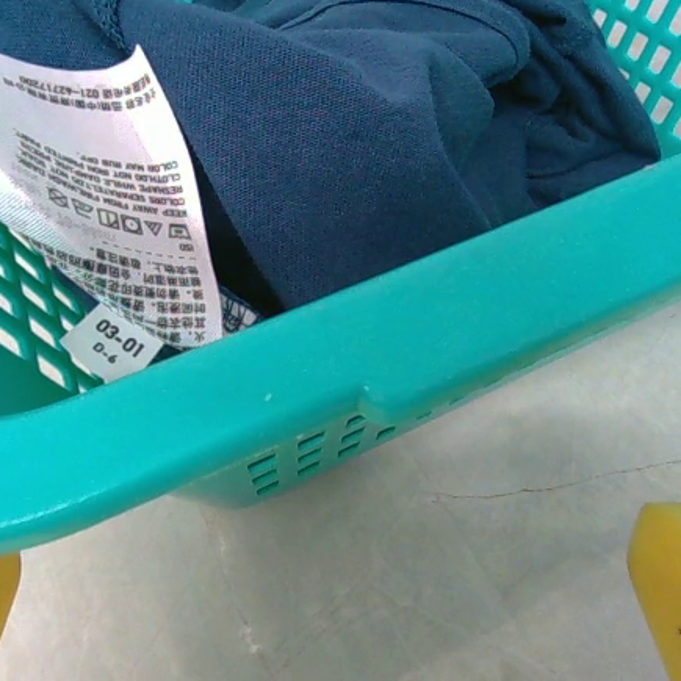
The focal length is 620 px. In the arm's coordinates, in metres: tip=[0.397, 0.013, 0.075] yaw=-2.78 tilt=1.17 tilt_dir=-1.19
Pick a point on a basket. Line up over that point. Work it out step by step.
Basket: pixel (525, 296)
Where the gripper would land: (322, 539)
Error right in the picture ≈ 0.028 m
Error up in the picture ≈ 0.016 m
Picture right, in the arm's axes = (cos(yaw), sin(yaw)) = (cos(-2.78), sin(-2.78)) = (-0.935, -0.354)
Picture up, in the arm's axes = (-sin(yaw), cos(yaw)) = (0.354, -0.935)
Move = error right × picture right + error up × picture up = 0.028 × (-0.935, -0.354) + 0.016 × (0.354, -0.935) = (-0.021, -0.025) m
Target = tip + move = (0.397, 0.013) + (-0.021, -0.025) = (0.376, -0.012) m
Length of the move = √((-0.021)² + (-0.025)²) = 0.033 m
Already lined up (within 0.02 m)? 0.033 ≥ 0.02, so no
